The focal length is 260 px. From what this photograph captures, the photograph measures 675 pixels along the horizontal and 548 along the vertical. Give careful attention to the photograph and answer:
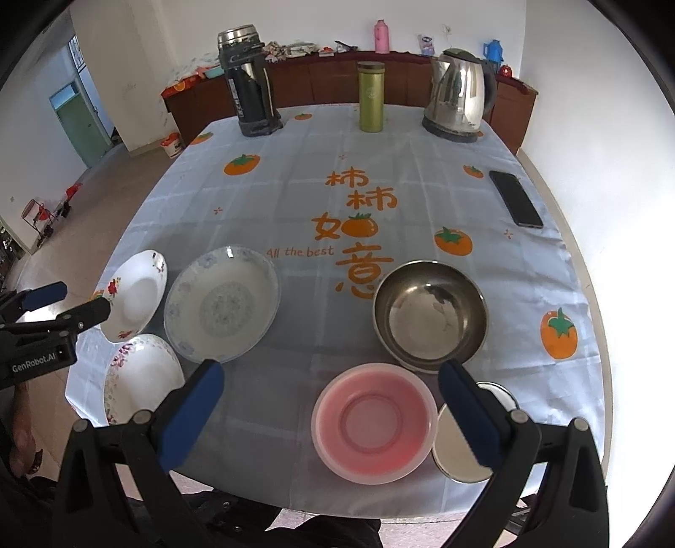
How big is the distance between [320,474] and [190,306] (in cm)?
28.4

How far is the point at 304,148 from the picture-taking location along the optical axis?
531mm

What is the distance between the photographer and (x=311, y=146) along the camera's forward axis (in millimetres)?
533

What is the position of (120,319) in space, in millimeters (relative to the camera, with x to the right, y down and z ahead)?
(-367, 54, 341)

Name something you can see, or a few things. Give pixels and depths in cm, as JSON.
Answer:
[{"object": "pink bowl", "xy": [374, 423], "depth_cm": 25.0}]

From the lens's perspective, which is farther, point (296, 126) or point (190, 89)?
point (190, 89)

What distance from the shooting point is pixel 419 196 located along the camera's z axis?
1.363 feet

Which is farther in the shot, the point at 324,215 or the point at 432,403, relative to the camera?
the point at 324,215

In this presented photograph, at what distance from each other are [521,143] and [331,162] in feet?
8.13

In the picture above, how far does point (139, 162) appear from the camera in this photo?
2.61 m

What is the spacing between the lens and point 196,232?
427 mm

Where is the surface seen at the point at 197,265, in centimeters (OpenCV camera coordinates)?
(-20.0, -3.5, 35.1)

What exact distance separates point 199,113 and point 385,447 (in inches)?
117.64

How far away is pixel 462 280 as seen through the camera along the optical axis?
264 mm

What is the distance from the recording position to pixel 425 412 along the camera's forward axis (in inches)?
8.37

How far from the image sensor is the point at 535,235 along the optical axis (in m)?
0.36

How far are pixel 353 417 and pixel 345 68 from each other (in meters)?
2.36

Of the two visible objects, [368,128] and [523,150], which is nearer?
[368,128]
